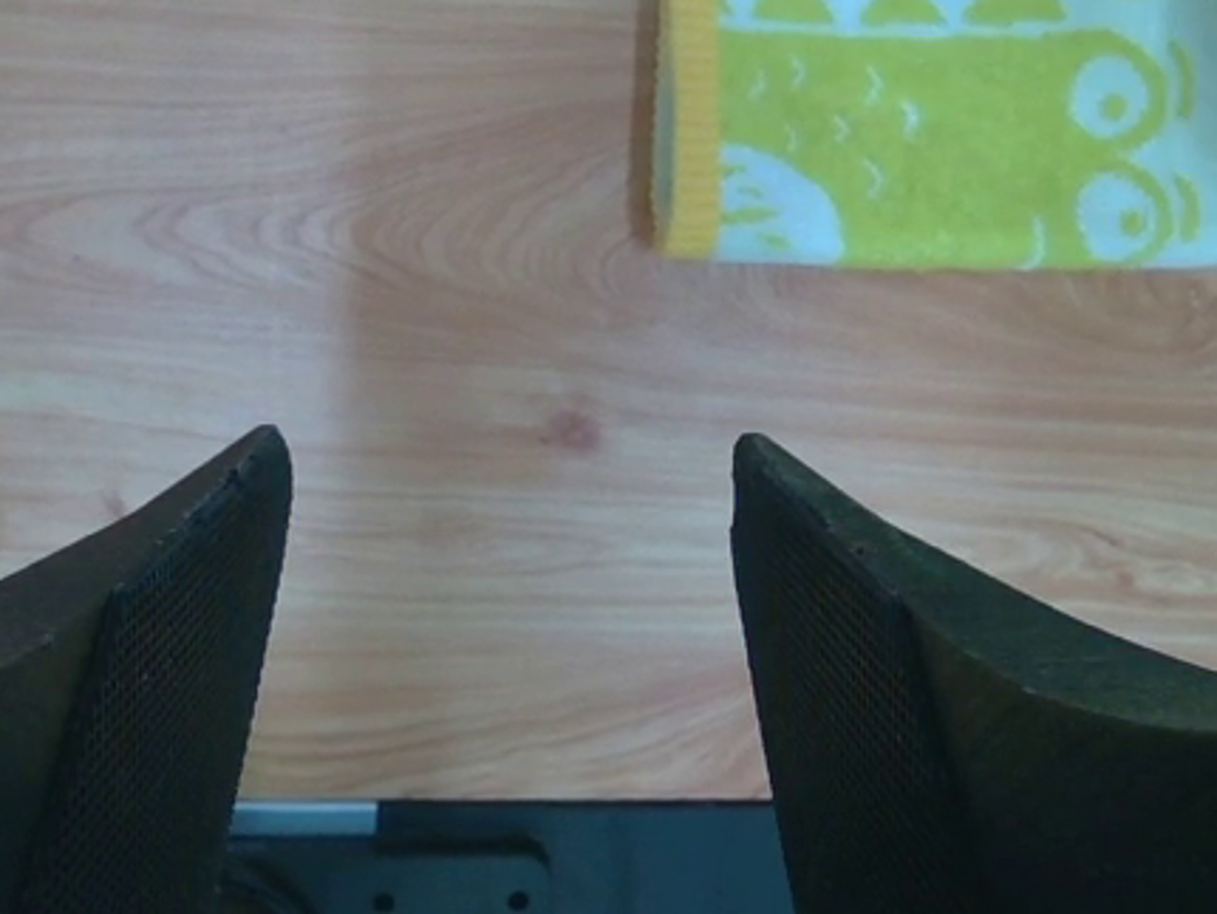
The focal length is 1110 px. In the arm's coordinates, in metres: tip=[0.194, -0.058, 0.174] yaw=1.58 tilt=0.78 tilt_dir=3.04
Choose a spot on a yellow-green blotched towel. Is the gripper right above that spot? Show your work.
Yellow-green blotched towel: pixel (986, 52)
Going straight down, the gripper lands at: (452, 335)
Gap right in the picture ≈ 0.155 m
Gap up in the picture ≈ 0.082 m
Picture right, in the arm's axes = (cos(yaw), sin(yaw)) = (cos(1.58), sin(1.58)) = (-0.009, 1.000)
Picture up, in the arm's axes = (-sin(yaw), cos(yaw)) = (-1.000, -0.009)
Move = gap right × picture right + gap up × picture up = 0.155 × (-0.009, 1.000) + 0.082 × (-1.000, -0.009) = (-0.083, 0.154) m
Target = tip + move = (0.194, -0.058) + (-0.083, 0.154) = (0.111, 0.096) m
Length of the move = √((-0.083)² + 0.154²) = 0.175 m
Lined up (within 0.02 m)? 0.175 ≥ 0.02, so no
